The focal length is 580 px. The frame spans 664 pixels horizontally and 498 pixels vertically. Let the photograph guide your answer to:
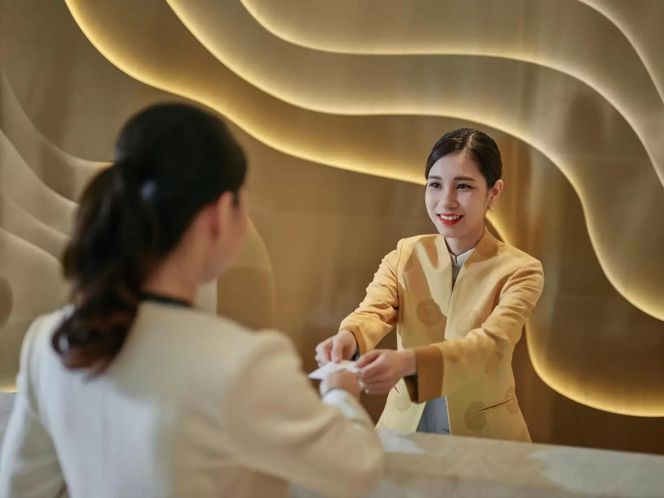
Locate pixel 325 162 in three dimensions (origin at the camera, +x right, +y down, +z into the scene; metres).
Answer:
(-0.02, -0.32, 2.11)

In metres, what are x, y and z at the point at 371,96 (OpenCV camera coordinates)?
(0.14, -0.55, 2.09)

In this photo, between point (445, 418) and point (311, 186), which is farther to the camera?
point (311, 186)

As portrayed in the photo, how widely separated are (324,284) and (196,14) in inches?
43.4

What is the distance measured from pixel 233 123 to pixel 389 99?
577 millimetres

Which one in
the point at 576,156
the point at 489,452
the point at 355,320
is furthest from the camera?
the point at 576,156

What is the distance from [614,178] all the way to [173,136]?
175 cm

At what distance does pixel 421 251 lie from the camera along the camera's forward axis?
1.65 meters

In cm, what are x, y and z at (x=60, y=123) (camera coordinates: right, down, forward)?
(-101, -47, 217)

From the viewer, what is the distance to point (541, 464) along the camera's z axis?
99 cm

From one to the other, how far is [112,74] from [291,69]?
0.66 m

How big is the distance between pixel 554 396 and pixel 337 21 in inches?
60.9

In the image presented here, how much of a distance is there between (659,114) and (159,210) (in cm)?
191

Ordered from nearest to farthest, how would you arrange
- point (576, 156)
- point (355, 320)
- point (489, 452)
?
point (489, 452)
point (355, 320)
point (576, 156)

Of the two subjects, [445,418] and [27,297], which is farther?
[27,297]

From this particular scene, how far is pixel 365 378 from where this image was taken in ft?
3.63

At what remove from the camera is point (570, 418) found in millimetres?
2011

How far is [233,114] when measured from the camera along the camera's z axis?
2.14 metres

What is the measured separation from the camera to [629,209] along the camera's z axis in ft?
6.43

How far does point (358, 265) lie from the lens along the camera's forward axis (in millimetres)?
2094

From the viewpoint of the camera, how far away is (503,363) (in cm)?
148

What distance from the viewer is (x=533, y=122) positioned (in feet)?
6.55
